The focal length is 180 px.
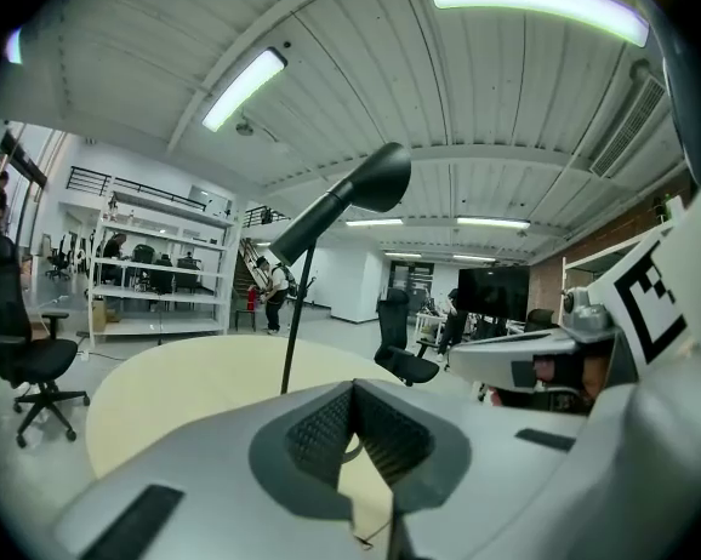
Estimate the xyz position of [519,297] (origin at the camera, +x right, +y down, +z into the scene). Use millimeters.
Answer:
(2182, 204, 1858)

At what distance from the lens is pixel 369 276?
548.1cm

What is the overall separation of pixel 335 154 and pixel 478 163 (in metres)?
1.98

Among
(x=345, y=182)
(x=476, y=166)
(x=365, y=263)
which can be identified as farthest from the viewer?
(x=365, y=263)

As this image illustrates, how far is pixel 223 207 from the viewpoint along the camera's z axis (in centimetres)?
698.2

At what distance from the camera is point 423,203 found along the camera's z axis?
10.927ft

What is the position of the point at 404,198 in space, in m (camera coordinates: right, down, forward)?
(1.035, -1.589, 3.315)

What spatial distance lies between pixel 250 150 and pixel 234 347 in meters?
2.98

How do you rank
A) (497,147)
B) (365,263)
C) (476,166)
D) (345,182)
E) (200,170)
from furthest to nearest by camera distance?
(365,263) > (200,170) > (476,166) > (497,147) > (345,182)

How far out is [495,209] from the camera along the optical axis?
9.220ft

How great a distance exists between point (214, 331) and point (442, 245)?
588.1 centimetres

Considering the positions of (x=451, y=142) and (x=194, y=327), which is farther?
(x=194, y=327)

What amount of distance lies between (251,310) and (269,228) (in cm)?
369.3

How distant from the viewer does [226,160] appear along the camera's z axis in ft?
8.24

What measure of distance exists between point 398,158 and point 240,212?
12.423 ft

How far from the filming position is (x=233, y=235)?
9.532 feet

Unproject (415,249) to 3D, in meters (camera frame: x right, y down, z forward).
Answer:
(1.923, -0.931, 5.248)

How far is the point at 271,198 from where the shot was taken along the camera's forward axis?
372.6 cm

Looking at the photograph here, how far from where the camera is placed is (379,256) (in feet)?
18.63

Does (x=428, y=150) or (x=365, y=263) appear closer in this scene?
(x=428, y=150)

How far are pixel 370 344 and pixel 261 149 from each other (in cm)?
417.4

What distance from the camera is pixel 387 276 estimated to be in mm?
5690

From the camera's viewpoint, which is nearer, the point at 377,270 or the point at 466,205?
the point at 466,205
